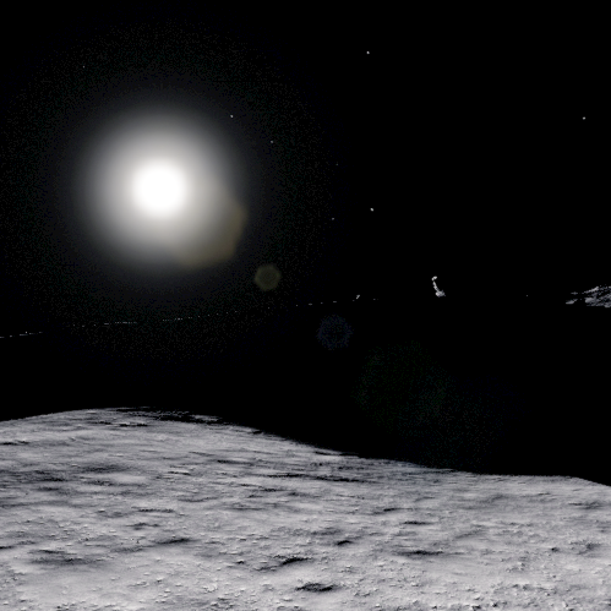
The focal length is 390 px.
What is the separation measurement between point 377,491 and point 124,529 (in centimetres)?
719

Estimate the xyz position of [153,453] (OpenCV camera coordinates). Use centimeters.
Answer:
(-596, 589, 1517)

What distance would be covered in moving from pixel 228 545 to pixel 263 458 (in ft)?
28.8

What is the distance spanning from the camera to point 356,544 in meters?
7.59

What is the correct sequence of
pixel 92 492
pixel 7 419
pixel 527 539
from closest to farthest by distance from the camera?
pixel 527 539
pixel 92 492
pixel 7 419

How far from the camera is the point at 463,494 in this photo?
1209 cm

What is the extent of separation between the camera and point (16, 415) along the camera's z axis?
3808 centimetres

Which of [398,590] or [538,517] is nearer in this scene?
[398,590]

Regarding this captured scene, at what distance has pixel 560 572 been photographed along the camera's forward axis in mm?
6560

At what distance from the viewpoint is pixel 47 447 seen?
15.3 m

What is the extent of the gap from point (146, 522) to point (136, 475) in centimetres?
434

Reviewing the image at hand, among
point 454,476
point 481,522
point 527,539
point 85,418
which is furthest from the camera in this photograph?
point 85,418

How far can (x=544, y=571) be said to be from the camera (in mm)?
6593

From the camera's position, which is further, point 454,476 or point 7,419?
point 7,419

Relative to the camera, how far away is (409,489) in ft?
40.6

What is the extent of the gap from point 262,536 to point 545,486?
10243 mm

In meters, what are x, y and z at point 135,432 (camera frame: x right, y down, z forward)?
(-8.34, 6.34, 18.93)

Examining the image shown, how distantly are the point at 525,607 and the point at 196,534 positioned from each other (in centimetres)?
559

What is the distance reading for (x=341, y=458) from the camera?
54.4 ft

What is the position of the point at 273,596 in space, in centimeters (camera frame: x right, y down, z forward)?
(-45, 403, 538)

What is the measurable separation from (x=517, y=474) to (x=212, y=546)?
12.3 metres

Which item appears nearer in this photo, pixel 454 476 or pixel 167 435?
pixel 454 476

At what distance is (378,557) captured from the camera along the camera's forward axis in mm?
7011
